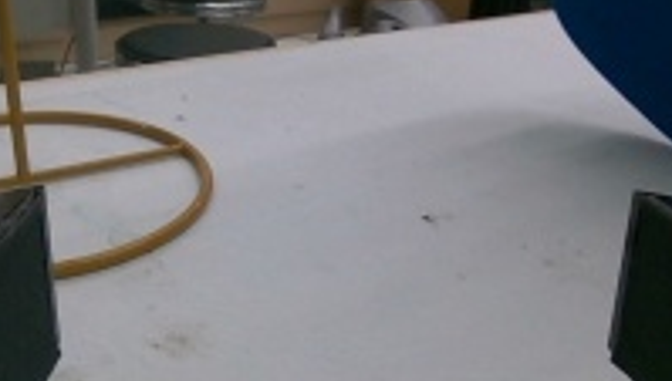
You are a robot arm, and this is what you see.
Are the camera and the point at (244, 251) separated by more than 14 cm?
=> Yes.
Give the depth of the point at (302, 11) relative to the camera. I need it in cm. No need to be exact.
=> 325 cm.
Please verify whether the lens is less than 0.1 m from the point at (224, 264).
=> No.
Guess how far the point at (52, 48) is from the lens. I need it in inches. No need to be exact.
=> 101 in.
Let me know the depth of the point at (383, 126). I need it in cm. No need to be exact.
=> 40 cm.
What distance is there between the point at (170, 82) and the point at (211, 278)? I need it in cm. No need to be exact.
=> 22 cm.
